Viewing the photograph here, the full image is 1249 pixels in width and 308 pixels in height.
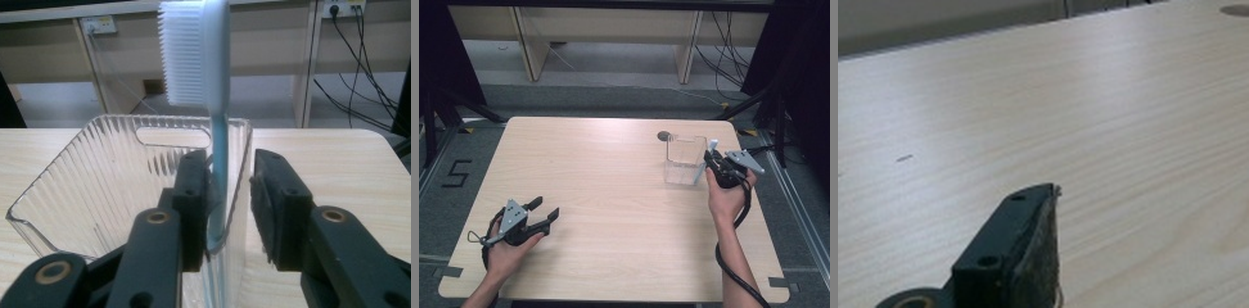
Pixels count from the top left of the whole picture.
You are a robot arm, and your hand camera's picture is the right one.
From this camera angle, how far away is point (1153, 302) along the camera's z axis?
0.521ft

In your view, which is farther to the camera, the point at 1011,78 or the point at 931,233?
the point at 1011,78

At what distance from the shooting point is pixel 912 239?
20.8 centimetres

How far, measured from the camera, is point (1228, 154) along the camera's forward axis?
0.23m

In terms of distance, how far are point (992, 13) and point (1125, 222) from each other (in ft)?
4.93

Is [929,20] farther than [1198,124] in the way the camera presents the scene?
Yes

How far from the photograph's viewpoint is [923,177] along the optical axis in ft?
0.82

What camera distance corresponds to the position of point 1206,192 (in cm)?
20.9

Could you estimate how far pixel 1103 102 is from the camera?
0.30m

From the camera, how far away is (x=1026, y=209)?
91mm

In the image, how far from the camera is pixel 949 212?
0.22 metres

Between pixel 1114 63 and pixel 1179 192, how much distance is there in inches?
6.95

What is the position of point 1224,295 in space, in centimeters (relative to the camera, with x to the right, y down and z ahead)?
(6.4, 5.1, 15.6)

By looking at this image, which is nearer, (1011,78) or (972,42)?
(1011,78)

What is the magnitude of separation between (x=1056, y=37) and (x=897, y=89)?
148 millimetres

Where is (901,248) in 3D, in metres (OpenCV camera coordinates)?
(-0.056, 0.039, 0.203)

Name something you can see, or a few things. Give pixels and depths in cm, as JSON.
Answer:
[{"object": "table", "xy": [1243, 7], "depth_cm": 47.9}]

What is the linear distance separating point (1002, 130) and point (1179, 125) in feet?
0.34
